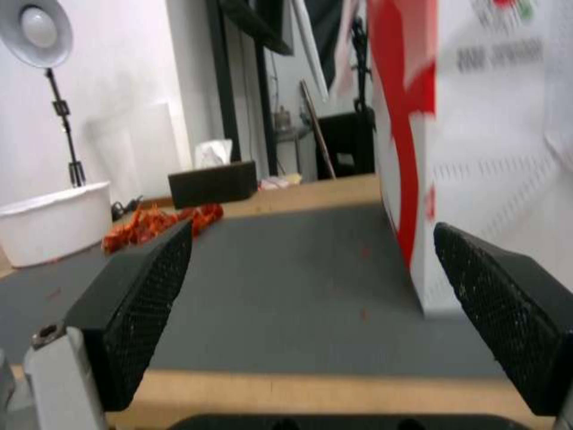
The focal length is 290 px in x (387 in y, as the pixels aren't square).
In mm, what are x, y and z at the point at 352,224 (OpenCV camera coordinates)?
(111, 8, 499)

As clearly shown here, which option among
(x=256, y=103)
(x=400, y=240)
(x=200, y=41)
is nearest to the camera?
(x=400, y=240)

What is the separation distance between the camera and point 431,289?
251 mm

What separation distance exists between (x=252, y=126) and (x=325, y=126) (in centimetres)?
155.6

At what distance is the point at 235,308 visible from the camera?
1.071ft

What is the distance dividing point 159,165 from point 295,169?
1167 mm

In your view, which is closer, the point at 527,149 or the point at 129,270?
the point at 129,270

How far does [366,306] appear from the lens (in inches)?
11.36

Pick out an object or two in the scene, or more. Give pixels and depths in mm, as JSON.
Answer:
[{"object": "takeout bag", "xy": [489, 150], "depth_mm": 221}]

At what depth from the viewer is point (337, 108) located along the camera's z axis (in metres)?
2.74

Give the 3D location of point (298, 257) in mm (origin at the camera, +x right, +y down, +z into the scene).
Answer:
(16, 43, 416)

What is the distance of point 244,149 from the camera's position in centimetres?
123.8

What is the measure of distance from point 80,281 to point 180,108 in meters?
0.53

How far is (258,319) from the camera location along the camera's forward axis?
0.986ft

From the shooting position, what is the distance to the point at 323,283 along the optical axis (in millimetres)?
341

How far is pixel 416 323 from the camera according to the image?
25.3 centimetres

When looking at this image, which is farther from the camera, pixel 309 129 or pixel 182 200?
pixel 309 129

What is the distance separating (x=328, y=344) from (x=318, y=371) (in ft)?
0.09
